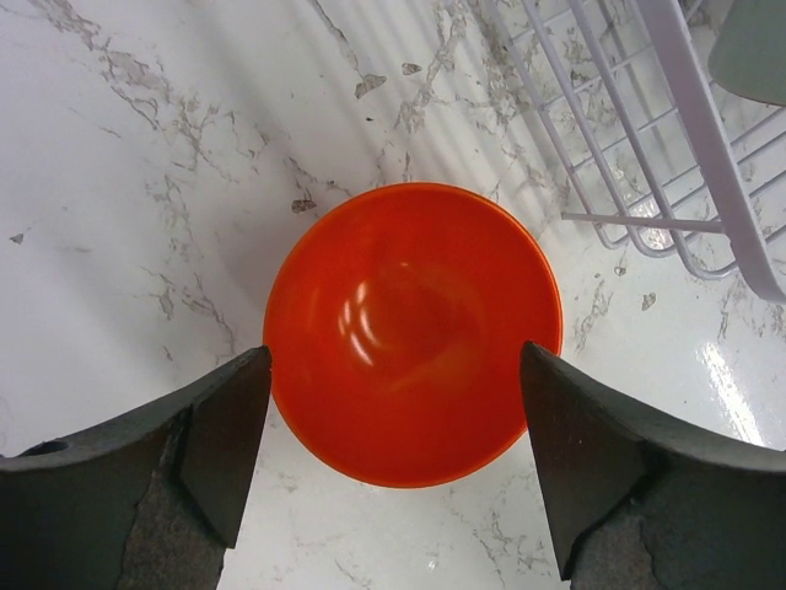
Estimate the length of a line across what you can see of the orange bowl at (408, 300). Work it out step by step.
Physical size: about 11.1 cm
Edge pixels: (348, 475), (470, 192)
Apparent size = sqrt((470 - 348)^2 + (475 - 192)^2) = 308 px
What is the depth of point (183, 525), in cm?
8.9
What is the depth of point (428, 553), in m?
0.248
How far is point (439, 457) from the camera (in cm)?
18.8
